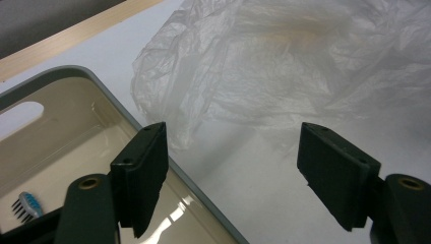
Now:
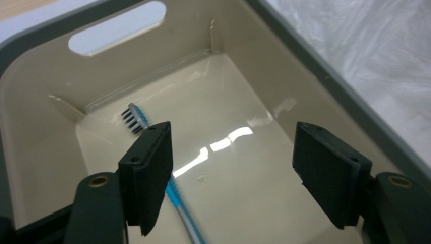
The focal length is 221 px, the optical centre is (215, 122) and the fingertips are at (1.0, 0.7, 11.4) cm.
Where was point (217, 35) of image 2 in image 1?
[102, 112]
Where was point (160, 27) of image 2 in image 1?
[43, 118]
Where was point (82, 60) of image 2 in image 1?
out of view
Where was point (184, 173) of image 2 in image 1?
out of view
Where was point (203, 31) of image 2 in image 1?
[89, 112]
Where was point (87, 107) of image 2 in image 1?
out of view
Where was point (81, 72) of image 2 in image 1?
out of view
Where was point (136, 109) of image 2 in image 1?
[27, 197]
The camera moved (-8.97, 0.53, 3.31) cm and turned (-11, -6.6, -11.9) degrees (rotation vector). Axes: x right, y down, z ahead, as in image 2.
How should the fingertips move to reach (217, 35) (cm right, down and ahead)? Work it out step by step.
Same point in image 1: (102, 112)
Lens distortion: small
Without the rotation = (102, 112) rotated by (11, 6.6, 11.9) degrees = (138, 50)
Parallax in x = 138 − 217 = -79 px
Pixels from centre = 138 − 215 = -77 px
Depth = (focal length × move right − pixels from centre × move ahead) ÷ parallax = (221 × (-8.97) − (-77) × 3.31) ÷ (-79) = (-1982.37 − (-254.87)) ÷ (-79) = -1727.5 ÷ (-79) = 21.9 cm
Right of the camera = (x − centre x) × depth ÷ focal length = (217 − 215) × 21.9 ÷ 221 = 0.2 cm
Down from the camera = (y − centre y) × depth ÷ focal length = (35 − 122) × 21.9 ÷ 221 = -8.6 cm
From the fingertips = (right, down, depth) − fingertips = (0.2, -8.6, 21.9) − (1.0, 0.7, 11.4) = (-0.8, -9.3, 10.5) cm
Between the fingers? no
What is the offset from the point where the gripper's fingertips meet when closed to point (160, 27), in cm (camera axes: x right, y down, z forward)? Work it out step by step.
Same point in image 1: (43, 118)
Lens distortion: small
Without the rotation = (43, 118) rotated by (11, 6.6, 11.9) degrees = (84, 45)
Parallax in x = 84 − 160 = -76 px
Pixels from centre = 84 − 215 = -131 px
Depth = (focal length × move right − pixels from centre × move ahead) ÷ parallax = (221 × (-8.97) − (-131) × 3.31) ÷ (-76) = (-1982.37 − (-433.61)) ÷ (-76) = -1548.76 ÷ (-76) = 20.4 cm
Right of the camera = (x − centre x) × depth ÷ focal length = (160 − 215) × 20.4 ÷ 221 = -5.1 cm
Down from the camera = (y − centre y) × depth ÷ focal length = (27 − 122) × 20.4 ÷ 221 = -8.8 cm
From the fingertips = (right, down, depth) − fingertips = (-5.1, -8.8, 20.4) − (1.0, 0.7, 11.4) = (-6.1, -9.5, 9.0) cm
Between the fingers? no
